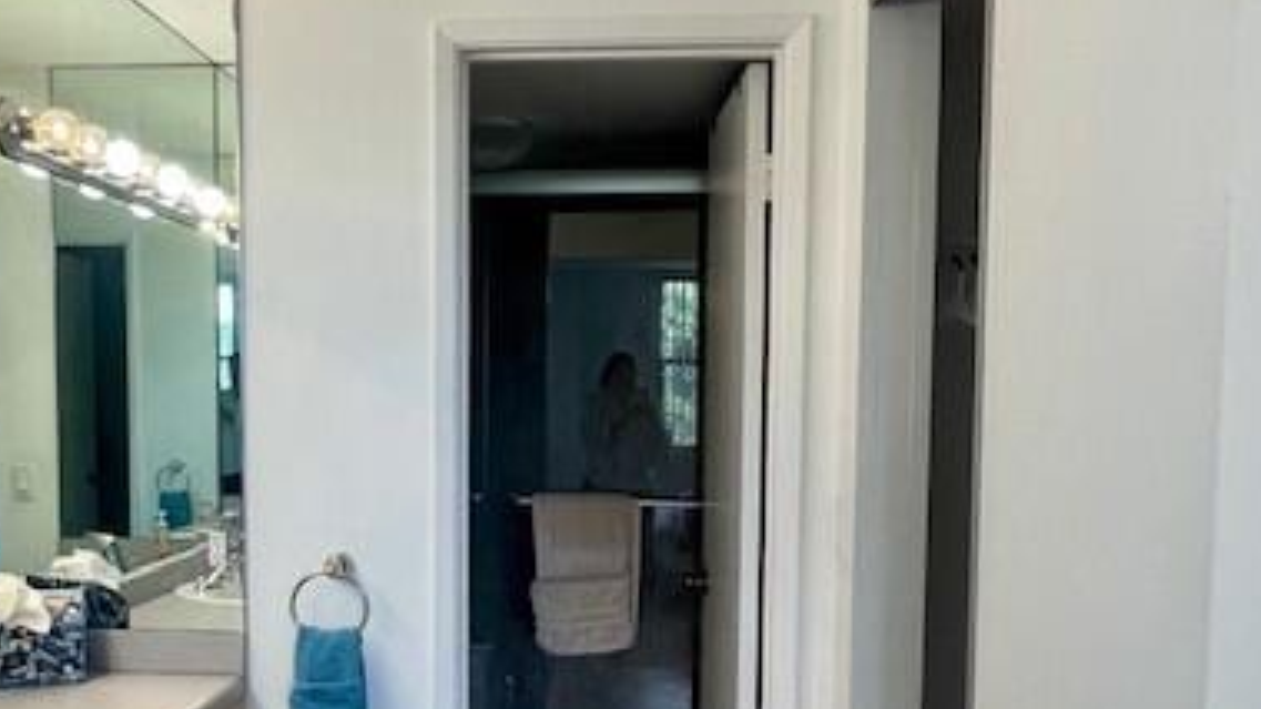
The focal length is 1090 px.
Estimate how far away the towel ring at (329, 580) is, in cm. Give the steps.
Endpoints: (288, 600), (370, 600)
Actual size ~ 16.7 cm
Size in the image = 370 - 288 = 82 px
Depth = focal length * actual size / size in the image = 1090 * 16.7 / 82 = 222.0 cm
